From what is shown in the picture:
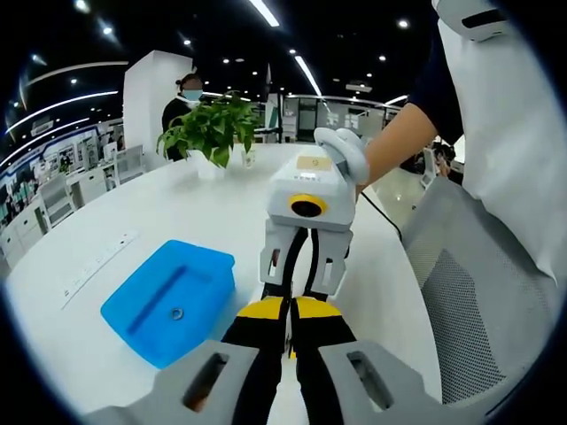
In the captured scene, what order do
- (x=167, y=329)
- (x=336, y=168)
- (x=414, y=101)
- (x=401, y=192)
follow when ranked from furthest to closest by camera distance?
(x=401, y=192) → (x=414, y=101) → (x=167, y=329) → (x=336, y=168)

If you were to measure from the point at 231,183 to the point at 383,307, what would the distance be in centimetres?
59.3

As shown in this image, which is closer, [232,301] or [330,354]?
[330,354]

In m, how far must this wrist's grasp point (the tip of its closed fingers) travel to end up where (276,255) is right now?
0.061

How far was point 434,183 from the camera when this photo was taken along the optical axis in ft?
0.971

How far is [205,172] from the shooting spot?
66.6 centimetres

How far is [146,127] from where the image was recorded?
205.9cm

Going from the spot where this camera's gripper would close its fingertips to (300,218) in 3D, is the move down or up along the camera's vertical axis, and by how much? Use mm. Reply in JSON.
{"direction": "up", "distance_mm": 54}

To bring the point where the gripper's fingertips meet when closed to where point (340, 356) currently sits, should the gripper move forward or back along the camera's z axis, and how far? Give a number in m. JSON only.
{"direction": "back", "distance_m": 0.068}

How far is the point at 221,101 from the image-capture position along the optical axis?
588mm

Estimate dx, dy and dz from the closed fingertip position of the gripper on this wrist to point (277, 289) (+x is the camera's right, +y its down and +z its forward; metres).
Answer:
(-0.012, 0.010, 0.041)

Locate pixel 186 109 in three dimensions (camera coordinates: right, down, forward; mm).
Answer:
(-775, -799, 1126)

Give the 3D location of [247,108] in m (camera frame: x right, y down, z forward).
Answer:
(-0.147, -0.389, 0.608)

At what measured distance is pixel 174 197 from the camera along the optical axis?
1.715 feet

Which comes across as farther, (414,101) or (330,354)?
(414,101)

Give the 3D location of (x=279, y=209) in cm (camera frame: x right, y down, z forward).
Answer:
(-0.6, -0.3, 14.6)

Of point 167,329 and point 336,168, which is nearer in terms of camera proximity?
point 336,168

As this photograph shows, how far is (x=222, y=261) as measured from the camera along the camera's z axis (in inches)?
8.90

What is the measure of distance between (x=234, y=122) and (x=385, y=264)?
23.86 inches

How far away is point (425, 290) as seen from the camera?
242 mm

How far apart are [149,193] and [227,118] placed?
1.327 ft

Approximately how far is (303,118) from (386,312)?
5.902 meters

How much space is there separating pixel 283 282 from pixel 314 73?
551.9 cm

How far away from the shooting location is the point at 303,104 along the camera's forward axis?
5.049m

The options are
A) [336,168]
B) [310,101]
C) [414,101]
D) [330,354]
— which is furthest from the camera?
[310,101]

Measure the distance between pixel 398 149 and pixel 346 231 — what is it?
0.151 meters

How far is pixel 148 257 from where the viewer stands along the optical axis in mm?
273
